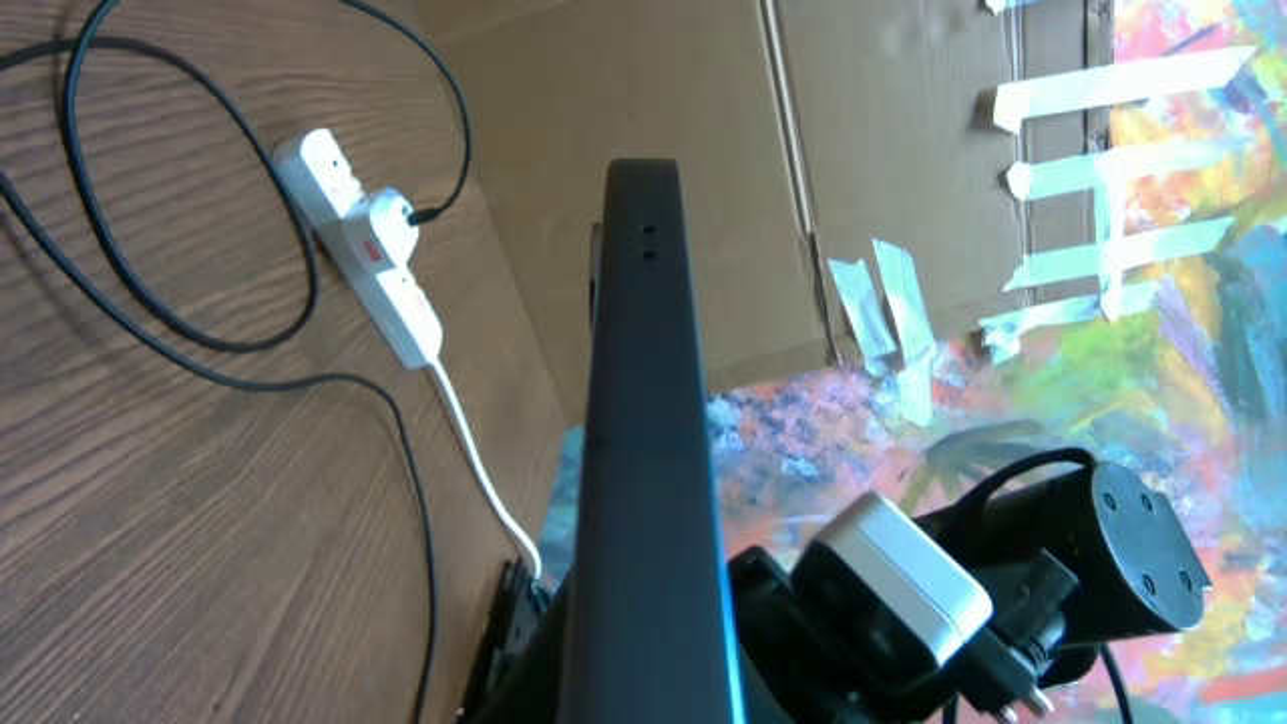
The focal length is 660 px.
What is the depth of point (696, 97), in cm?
87.9
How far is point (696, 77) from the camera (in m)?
0.87
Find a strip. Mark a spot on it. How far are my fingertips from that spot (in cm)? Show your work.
Where the fingertips would meet: at (639, 594), depth ≈ 9.5 cm
Strip: at (1195, 71), depth ≈ 86.4 cm
Forward = object depth - fingertip depth = 86.4 - 9.5 = 76.9 cm
Right of the fingertips ≈ 73.5 cm
Down from the fingertips ≈ -42.4 cm
Straight-line distance = sqrt(forward^2 + right^2 + down^2) = sqrt(76.9^2 + 73.5^2 + (-42.4)^2) = 114.5 cm
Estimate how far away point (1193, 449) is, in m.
1.10
